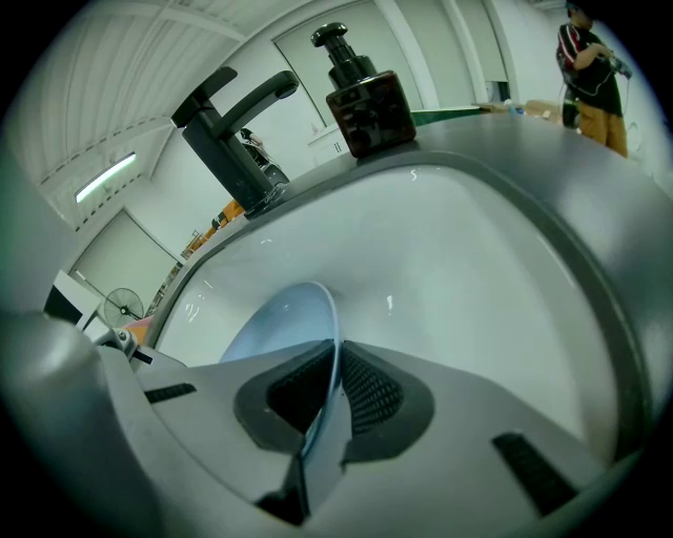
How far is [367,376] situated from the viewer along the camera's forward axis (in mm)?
73

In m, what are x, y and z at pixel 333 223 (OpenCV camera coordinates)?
(-0.005, -0.046, 0.166)

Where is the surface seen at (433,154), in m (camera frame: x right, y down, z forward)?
(0.068, -0.080, 0.090)

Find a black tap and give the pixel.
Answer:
(226, 131)

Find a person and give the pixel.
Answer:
[588,63]

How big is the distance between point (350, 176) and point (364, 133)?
0.045m

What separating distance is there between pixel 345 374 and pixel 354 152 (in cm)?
19.2

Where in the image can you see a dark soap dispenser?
[363,100]

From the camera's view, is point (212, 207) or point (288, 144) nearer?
point (288, 144)

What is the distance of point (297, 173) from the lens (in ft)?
7.973

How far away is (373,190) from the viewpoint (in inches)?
5.40

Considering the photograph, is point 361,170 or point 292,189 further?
point 292,189

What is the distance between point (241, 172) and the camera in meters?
0.164

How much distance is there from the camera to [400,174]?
0.121 m

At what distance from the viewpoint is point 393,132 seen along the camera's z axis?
0.386ft

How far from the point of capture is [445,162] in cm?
8.7

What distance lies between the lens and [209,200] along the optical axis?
274.4cm

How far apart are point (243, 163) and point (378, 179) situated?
165 millimetres

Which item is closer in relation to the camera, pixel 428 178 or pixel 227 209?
pixel 428 178

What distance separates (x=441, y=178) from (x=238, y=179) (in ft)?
0.719
